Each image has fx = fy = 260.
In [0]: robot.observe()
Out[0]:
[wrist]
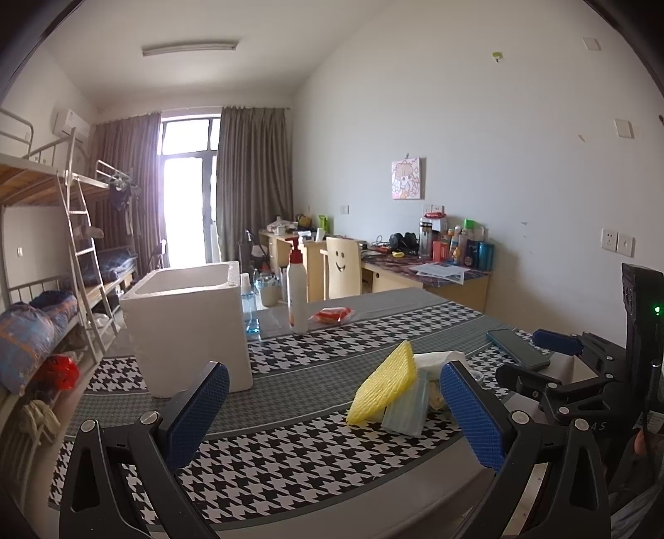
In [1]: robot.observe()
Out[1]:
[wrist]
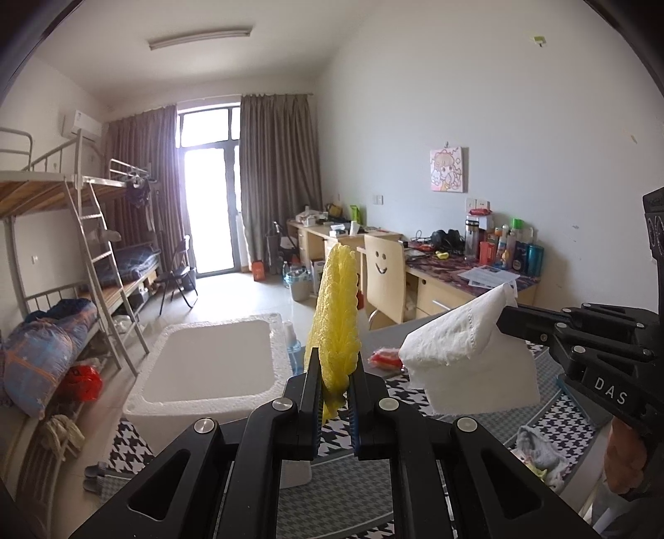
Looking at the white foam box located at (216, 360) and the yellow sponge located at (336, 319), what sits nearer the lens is the yellow sponge.
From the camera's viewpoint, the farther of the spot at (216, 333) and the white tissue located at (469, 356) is the spot at (216, 333).
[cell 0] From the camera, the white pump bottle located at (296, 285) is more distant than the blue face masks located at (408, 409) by 23.4 centimeters.
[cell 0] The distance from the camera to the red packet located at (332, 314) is 57.1 centimeters.
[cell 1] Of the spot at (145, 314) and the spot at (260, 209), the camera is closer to the spot at (145, 314).
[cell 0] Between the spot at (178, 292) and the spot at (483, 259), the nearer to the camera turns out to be the spot at (178, 292).
